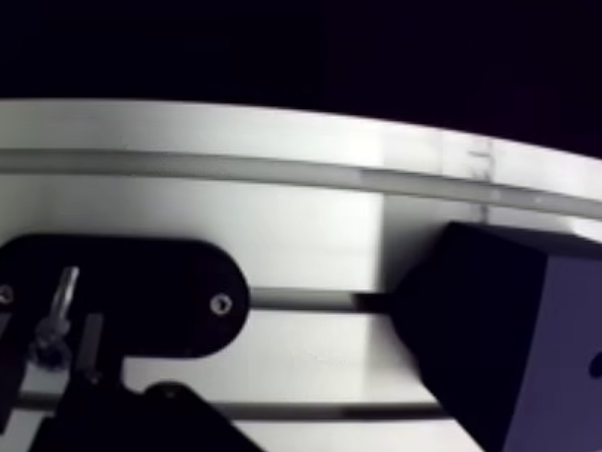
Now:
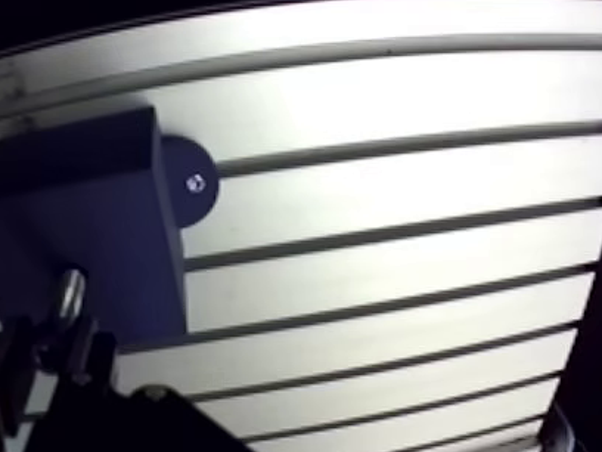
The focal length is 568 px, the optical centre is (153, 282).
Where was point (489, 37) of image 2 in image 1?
out of view
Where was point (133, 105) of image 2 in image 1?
[561, 228]
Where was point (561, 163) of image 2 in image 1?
out of view
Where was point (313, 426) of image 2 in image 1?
out of view
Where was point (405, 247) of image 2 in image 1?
out of view
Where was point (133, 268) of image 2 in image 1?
out of view
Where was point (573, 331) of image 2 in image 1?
out of view
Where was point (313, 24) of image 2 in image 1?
out of view
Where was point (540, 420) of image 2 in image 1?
out of view
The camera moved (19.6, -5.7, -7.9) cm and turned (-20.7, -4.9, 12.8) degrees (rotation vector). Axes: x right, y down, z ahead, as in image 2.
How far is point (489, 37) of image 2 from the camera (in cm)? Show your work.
In image 1: out of view, so can't triangulate
Depth by eye ~ 22.1 cm
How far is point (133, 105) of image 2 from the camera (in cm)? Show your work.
In image 1: (561, 228)
Lens distortion: too large to triangulate
Depth by eye ~ 24.4 cm
